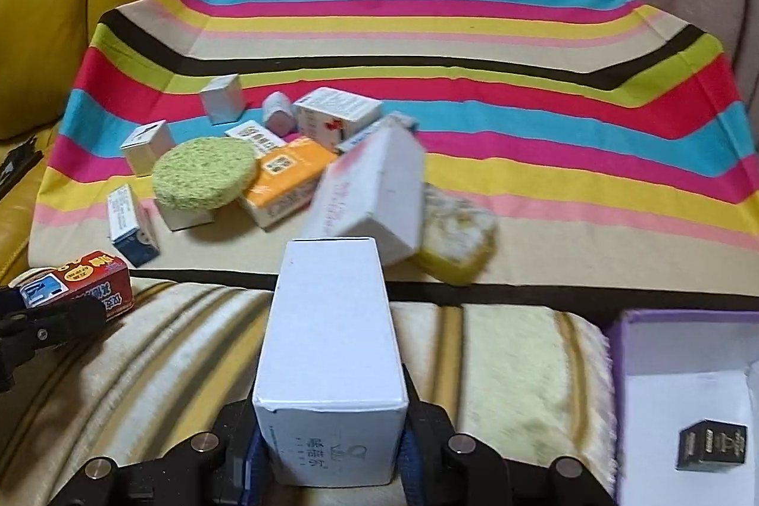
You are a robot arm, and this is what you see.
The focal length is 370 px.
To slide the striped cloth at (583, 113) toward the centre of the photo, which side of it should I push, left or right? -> right
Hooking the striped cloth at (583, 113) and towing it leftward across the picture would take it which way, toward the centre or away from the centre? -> toward the centre
